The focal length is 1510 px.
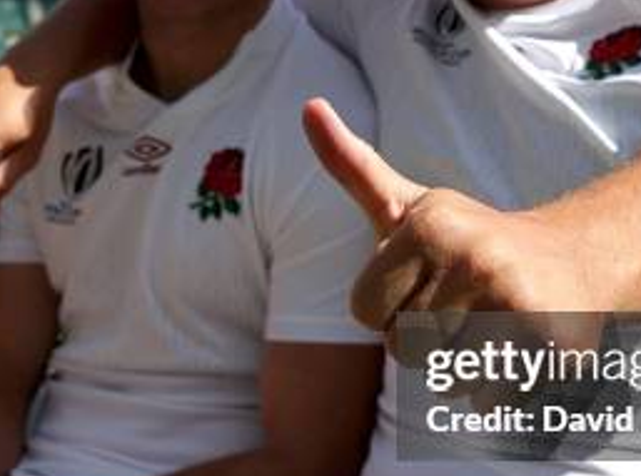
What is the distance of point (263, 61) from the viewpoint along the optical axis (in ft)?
7.32

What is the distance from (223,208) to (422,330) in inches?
35.5

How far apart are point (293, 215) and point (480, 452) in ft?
1.42

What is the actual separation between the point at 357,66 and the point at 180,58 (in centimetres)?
27

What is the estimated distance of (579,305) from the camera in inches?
47.6

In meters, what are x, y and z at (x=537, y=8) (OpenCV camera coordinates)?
(0.29, -0.31, 2.06)

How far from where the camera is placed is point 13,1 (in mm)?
38254

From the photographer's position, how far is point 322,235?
6.71ft

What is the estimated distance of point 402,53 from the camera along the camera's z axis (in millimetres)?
2131

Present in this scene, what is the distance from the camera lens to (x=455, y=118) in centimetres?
200

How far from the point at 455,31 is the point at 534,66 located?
0.15 meters

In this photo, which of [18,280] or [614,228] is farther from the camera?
[18,280]

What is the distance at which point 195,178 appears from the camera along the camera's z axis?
217 cm

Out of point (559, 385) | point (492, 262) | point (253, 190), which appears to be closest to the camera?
point (492, 262)

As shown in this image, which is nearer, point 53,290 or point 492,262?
point 492,262

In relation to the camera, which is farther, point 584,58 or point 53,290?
point 53,290

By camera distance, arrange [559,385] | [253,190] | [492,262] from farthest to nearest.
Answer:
[253,190] → [559,385] → [492,262]

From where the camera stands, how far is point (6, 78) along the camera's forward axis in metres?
2.18

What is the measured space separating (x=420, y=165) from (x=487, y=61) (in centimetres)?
17

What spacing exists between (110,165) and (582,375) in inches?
33.3

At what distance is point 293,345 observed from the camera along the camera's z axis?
202cm

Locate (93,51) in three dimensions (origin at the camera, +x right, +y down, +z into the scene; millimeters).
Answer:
(-348, -287, 2301)

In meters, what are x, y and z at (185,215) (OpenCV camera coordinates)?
(-0.19, -0.03, 2.15)
